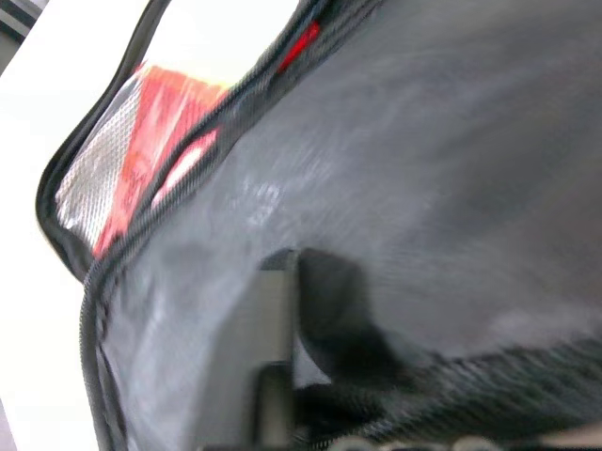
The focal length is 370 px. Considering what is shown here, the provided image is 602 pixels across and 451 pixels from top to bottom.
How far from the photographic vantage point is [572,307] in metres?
0.07

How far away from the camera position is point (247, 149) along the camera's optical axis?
12.1 cm

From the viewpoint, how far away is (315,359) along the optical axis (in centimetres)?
8.6

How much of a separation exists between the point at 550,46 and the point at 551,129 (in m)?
0.02

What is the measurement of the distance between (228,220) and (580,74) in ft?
0.32

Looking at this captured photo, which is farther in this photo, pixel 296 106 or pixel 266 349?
pixel 296 106

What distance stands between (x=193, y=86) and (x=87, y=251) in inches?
3.27

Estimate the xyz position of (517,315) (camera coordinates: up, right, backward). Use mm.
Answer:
(-17, 43, -71)

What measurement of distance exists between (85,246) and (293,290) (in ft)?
0.40

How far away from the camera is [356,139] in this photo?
105 mm

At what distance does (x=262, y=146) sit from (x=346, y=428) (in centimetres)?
8.2

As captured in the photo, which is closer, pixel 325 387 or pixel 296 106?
pixel 325 387

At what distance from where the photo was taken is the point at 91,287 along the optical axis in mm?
137

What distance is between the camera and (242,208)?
0.11m

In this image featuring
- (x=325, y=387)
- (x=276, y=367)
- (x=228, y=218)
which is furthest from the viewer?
(x=228, y=218)

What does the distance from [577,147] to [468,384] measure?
0.05 metres

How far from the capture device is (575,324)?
6.5cm

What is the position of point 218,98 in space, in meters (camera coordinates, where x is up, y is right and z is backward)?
(0.047, -0.028, -0.135)

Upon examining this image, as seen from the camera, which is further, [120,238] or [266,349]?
[120,238]

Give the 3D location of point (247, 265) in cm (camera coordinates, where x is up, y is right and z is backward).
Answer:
(-1.1, -1.4, -10.7)

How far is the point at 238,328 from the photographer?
0.07 m

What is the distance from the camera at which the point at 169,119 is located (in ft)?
0.49

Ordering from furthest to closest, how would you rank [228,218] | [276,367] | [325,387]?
[228,218]
[325,387]
[276,367]
